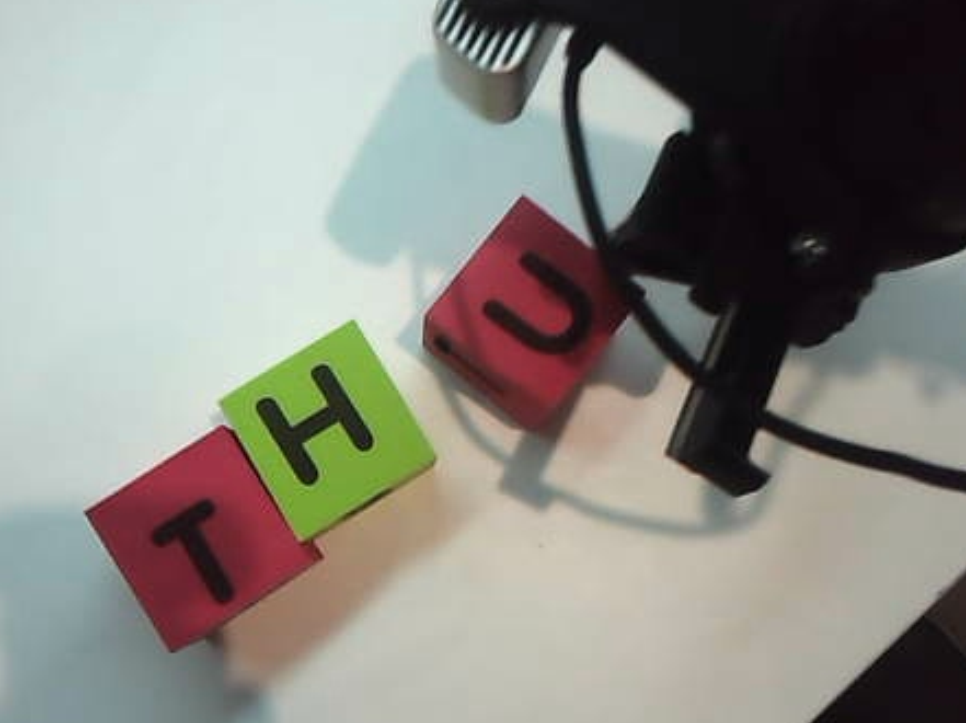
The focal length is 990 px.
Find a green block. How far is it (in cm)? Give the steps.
Pixel: (327, 432)
Opposite edges: (284, 360), (369, 500)
Size in pixels = √((369 - 284)² + (500 - 360)²) = 164 px
Real size ≈ 5.2 cm
Depth = focal length × real size / size in pixels = 990 × 5.2 / 164 = 31.4 cm
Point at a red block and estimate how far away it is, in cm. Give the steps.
Pixel: (196, 533)
Opposite edges: (129, 583), (268, 495)
Size in pixels = √((268 - 129)² + (583 - 495)²) = 165 px
Real size ≈ 5.0 cm
Depth = focal length × real size / size in pixels = 990 × 5.0 / 165 = 30.0 cm
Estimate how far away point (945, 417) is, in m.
0.361
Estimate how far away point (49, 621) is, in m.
0.352
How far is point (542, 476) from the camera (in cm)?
35.9
